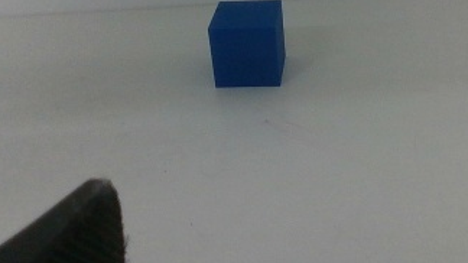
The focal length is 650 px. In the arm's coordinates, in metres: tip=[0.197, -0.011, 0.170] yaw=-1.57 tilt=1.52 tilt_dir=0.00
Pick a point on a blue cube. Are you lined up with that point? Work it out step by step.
Blue cube: at (247, 42)
Where the gripper would land, going straight down: below the picture
Error right in the picture ≈ -0.041 m
Error up in the picture ≈ 0.343 m
Picture right, in the arm's axes = (cos(yaw), sin(yaw)) = (cos(-1.57), sin(-1.57)) = (0.001, -1.000)
Picture up, in the arm's axes = (-sin(yaw), cos(yaw)) = (1.000, 0.001)
Move = error right * picture right + error up * picture up = -0.041 * (0.001, -1.000) + 0.343 * (1.000, 0.001) = (0.343, 0.041) m
Target = tip + move = (0.197, -0.011) + (0.343, 0.041) = (0.540, 0.030) m
Distance to move = sqrt(0.343^2 + 0.041^2) = 0.345 m
Lined up (within 0.02 m)? 0.345 >= 0.02, so no
